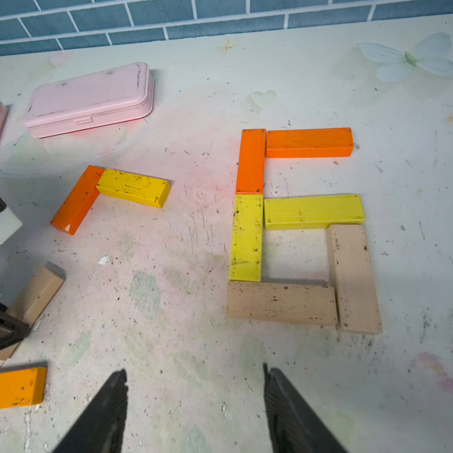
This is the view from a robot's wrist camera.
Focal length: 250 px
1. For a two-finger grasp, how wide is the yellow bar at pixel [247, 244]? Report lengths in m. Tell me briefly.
Just about 0.029 metres.
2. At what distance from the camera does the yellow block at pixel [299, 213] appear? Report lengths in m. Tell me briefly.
About 0.252 metres.
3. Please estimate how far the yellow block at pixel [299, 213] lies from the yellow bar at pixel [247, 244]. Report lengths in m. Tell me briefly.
0.061 metres
